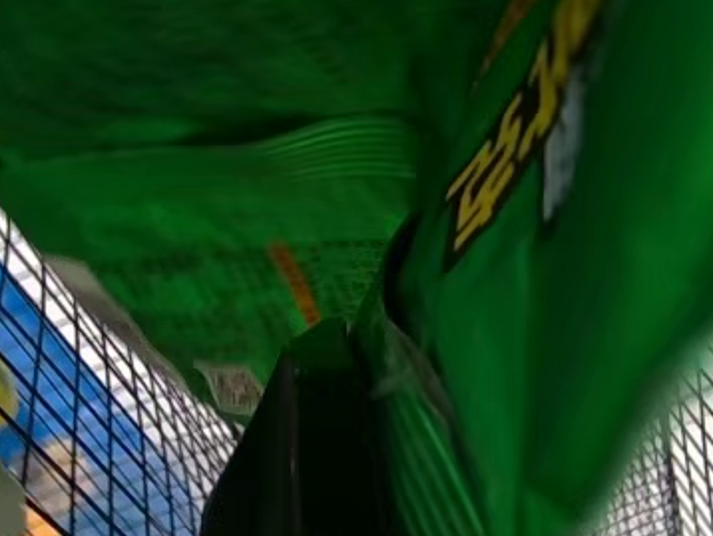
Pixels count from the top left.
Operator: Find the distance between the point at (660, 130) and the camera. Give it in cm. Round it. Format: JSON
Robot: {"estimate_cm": 6}
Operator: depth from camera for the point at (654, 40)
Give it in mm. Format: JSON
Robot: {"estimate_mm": 63}
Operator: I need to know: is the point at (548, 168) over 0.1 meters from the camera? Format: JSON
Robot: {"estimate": false}
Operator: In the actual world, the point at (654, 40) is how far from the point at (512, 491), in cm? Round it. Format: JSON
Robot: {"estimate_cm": 4}
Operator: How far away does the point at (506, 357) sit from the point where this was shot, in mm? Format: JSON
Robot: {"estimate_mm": 75}
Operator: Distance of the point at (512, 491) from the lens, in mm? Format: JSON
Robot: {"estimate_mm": 70}
